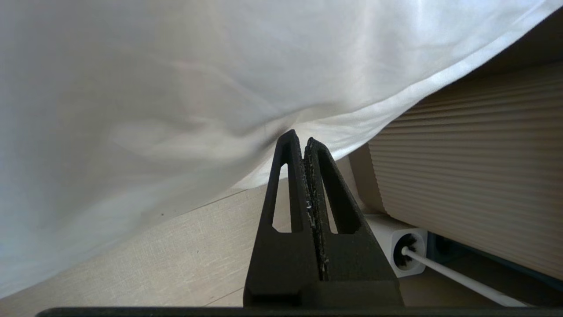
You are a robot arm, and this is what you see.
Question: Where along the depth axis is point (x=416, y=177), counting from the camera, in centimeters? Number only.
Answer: 49

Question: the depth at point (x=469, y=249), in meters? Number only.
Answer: 0.63

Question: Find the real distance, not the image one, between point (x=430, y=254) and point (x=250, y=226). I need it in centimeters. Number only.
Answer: 41

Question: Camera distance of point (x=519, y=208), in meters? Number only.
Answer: 0.35

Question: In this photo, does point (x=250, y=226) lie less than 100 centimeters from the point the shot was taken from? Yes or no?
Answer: Yes.

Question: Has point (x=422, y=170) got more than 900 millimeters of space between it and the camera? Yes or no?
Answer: No.

